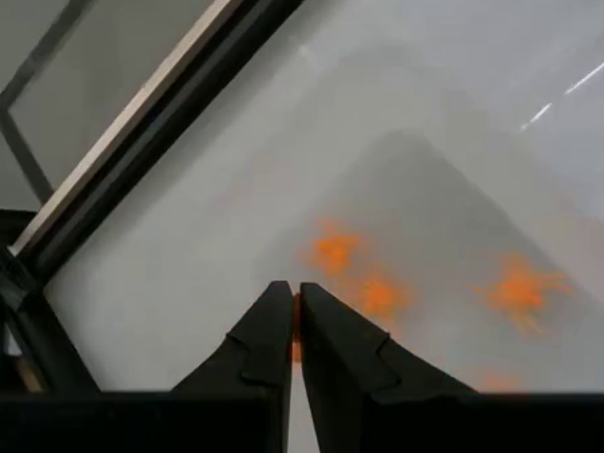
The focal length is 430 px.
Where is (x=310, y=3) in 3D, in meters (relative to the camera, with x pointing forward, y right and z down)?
(0.213, 0.004, -0.110)

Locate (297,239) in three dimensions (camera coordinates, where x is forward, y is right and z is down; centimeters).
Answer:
(21.2, -0.3, 0.6)

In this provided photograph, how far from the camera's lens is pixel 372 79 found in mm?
204

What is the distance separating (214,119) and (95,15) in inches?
52.99

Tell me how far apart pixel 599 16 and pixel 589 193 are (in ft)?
0.22

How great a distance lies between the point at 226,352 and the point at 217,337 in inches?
6.54

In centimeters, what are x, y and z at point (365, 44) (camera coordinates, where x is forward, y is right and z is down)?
(20.5, 2.9, -8.5)

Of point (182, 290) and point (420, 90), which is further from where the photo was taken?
point (182, 290)

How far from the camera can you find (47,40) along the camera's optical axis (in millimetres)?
1337

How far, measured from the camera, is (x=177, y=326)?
234mm

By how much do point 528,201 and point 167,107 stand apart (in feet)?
0.57

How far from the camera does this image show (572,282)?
180 mm

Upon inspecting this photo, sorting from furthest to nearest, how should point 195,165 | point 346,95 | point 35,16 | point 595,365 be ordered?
point 35,16
point 195,165
point 346,95
point 595,365

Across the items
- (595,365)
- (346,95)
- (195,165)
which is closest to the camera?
(595,365)

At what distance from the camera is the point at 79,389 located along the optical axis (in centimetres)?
24.1

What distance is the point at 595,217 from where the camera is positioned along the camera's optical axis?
179 millimetres

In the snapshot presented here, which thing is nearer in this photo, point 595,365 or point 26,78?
point 595,365

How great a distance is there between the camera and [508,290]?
0.19 meters

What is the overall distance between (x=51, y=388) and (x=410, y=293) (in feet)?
0.69

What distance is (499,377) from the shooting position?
7.38 inches

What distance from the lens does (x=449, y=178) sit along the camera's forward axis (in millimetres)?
194

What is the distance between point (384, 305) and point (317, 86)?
0.355 feet
